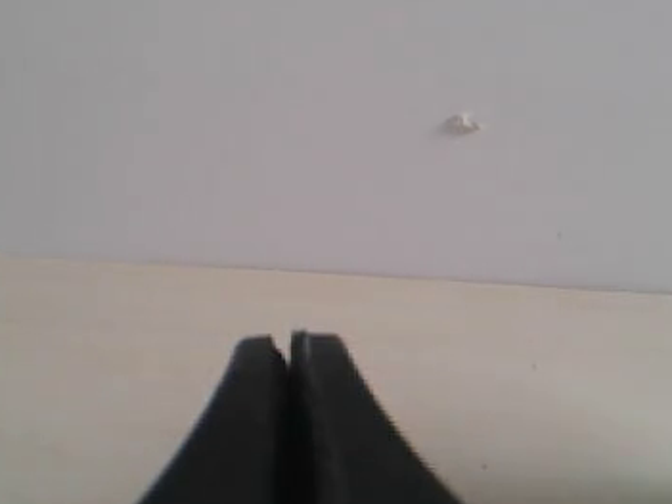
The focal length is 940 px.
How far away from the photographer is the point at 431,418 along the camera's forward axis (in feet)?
1.848

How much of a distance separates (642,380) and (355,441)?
0.574 m

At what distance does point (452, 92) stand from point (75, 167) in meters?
0.271

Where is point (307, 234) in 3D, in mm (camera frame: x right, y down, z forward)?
(-21, -13, 700)

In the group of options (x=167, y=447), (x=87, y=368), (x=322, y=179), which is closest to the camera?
(x=167, y=447)

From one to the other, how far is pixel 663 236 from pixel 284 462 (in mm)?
670

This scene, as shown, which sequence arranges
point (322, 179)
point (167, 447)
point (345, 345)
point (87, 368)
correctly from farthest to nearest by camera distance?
point (322, 179), point (345, 345), point (87, 368), point (167, 447)

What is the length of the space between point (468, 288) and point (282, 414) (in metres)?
0.636

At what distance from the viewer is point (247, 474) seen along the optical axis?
0.086 m

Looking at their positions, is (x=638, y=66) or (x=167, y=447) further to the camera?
(x=638, y=66)

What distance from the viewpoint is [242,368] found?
0.348 feet

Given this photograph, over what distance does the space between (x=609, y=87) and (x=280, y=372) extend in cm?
59.2

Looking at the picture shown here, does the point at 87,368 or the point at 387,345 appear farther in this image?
the point at 387,345

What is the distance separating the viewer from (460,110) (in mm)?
654

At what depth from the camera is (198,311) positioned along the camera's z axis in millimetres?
652

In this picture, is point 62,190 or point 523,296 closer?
point 62,190

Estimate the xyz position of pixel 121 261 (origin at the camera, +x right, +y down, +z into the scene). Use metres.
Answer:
(-0.162, 0.007, 0.707)

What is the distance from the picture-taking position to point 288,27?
614mm

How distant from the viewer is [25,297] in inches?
25.53

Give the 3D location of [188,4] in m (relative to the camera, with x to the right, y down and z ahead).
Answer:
(-0.097, -0.162, 0.602)

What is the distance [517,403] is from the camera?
587mm

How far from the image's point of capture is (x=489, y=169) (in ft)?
2.229

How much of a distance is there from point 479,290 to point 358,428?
63.9 cm
